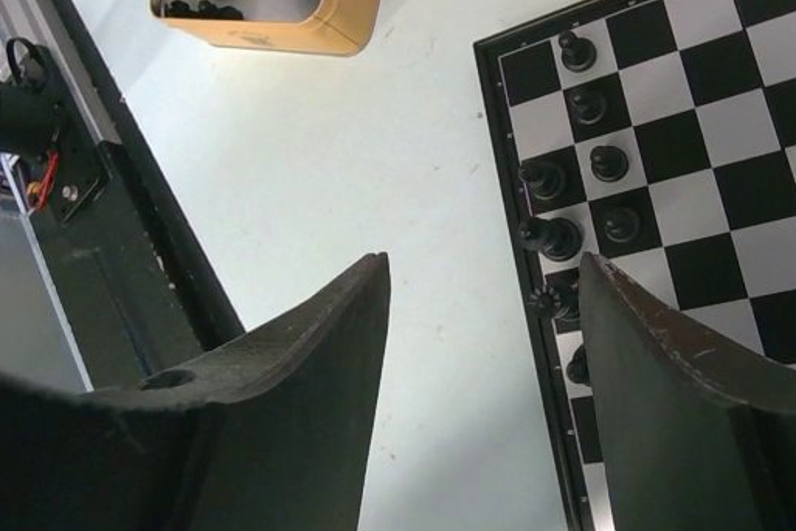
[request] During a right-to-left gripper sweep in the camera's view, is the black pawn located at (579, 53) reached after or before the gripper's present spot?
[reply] before
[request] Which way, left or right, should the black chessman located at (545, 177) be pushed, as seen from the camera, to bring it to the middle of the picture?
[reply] left
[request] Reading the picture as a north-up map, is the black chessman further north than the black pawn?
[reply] no
